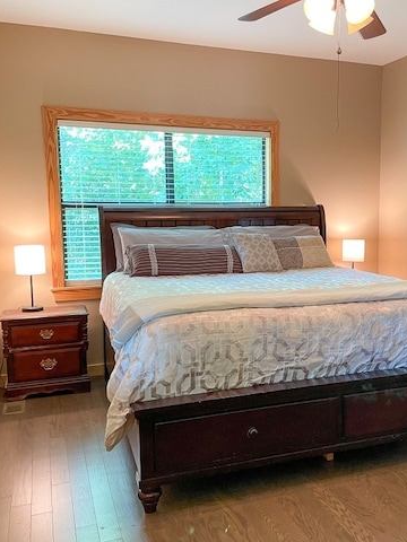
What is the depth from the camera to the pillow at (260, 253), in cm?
382.2
